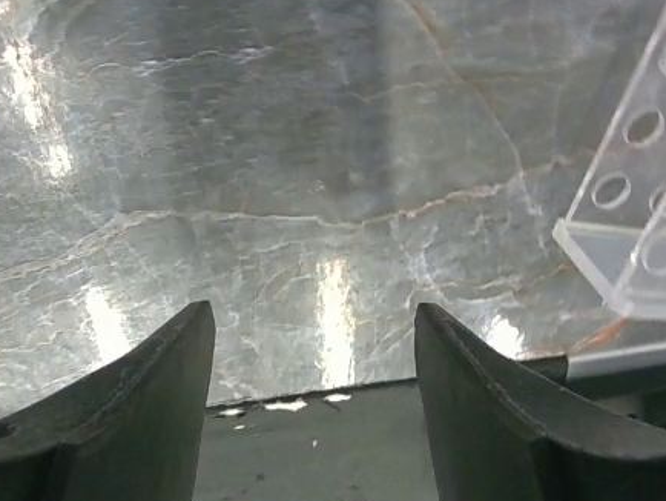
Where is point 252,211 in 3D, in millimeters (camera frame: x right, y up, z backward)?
(-21, 10, -155)

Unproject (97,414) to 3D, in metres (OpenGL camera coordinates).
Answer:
(-0.032, -0.022, -0.082)

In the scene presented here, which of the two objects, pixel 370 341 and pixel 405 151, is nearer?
pixel 405 151

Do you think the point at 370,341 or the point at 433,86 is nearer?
the point at 433,86

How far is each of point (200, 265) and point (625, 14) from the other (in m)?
0.123

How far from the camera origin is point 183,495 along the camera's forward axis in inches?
4.56

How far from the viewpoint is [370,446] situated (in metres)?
0.218

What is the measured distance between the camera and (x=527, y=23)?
13.8 cm

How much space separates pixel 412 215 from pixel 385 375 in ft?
0.204

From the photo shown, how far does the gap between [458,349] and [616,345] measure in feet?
0.423

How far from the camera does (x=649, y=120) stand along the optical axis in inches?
6.30

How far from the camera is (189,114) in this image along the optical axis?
0.137m

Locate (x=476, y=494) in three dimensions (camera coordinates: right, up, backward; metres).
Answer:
(0.022, -0.038, -0.095)

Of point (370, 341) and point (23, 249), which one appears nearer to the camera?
point (23, 249)

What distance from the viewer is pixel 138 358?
0.344 ft

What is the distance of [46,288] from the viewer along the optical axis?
0.158m

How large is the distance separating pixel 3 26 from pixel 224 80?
0.151 ft

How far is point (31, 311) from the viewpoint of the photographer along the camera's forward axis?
161 mm

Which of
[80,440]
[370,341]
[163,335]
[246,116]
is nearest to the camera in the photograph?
[80,440]

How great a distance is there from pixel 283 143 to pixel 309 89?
0.049 ft

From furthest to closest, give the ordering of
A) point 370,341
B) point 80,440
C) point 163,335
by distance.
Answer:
point 370,341, point 163,335, point 80,440

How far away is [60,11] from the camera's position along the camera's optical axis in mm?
120

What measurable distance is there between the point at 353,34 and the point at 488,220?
0.220 ft
